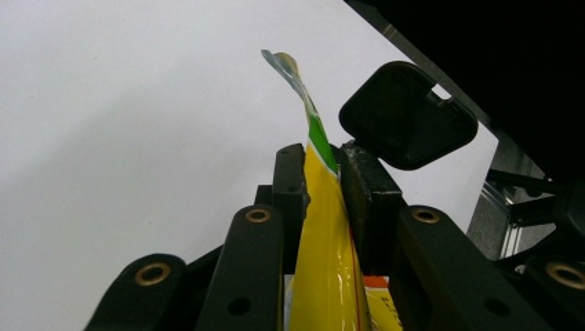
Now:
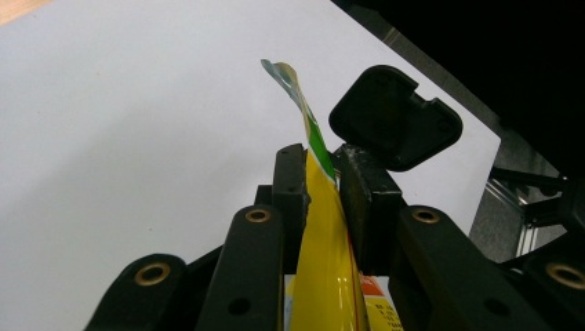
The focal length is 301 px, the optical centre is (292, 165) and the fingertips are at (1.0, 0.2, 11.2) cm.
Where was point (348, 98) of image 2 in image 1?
[361, 94]
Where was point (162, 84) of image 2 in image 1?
[161, 72]
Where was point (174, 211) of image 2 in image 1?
[174, 205]
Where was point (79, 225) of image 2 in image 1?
[75, 216]
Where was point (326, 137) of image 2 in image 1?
[330, 130]
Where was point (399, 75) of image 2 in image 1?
[417, 72]
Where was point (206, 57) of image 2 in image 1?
[206, 45]
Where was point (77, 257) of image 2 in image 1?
[74, 249]
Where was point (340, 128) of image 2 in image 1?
[349, 124]
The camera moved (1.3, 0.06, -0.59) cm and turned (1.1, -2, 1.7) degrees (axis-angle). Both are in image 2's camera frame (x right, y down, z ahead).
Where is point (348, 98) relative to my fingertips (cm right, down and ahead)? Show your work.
Match in image 1: (361, 94)
Lens distortion: small
With the camera's turn undone = (361, 94) rotated by (-1.1, 2, -1.7) degrees = (370, 97)
Parallax in x = 370 - 348 = 22 px
Pixels from centre = 370 - 292 = 78 px
Depth = (focal length * move right - pixels from centre * move ahead) / parallax = (301 * 1.3 - 78 * (-0.59)) / 22 = (391.3 - (-46.02)) / 22 = 437.32 / 22 = 19.9 cm
Right of the camera = (x - centre x) * depth / focal length = (348 - 292) * 19.9 / 301 = 3.7 cm
Down from the camera = (y - centre y) * depth / focal length = (98 - 165) * 19.9 / 301 = -4.4 cm
Offset = (right, down, depth) - fingertips = (3.7, -4.4, 19.9) - (1.0, 0.2, 11.2) = (2.7, -4.6, 8.7) cm
Between the fingers? no
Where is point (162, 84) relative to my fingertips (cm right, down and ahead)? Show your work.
Match in image 1: (161, 72)
Lens distortion: small
With the camera's turn undone = (161, 72) rotated by (-1.1, 2, -1.7) degrees = (171, 83)
Parallax in x = 171 - 162 = 9 px, too small to triangulate
Estimated depth ≈ 30.0 cm
Right of the camera = (x - centre x) * depth / focal length = (162 - 292) * 30.0 / 301 = -13.0 cm
Down from the camera = (y - centre y) * depth / focal length = (84 - 165) * 30.0 / 301 = -8.1 cm
Offset = (right, down, depth) - fingertips = (-13.0, -8.1, 30.0) - (1.0, 0.2, 11.2) = (-14.0, -8.3, 18.8) cm
Between the fingers? no
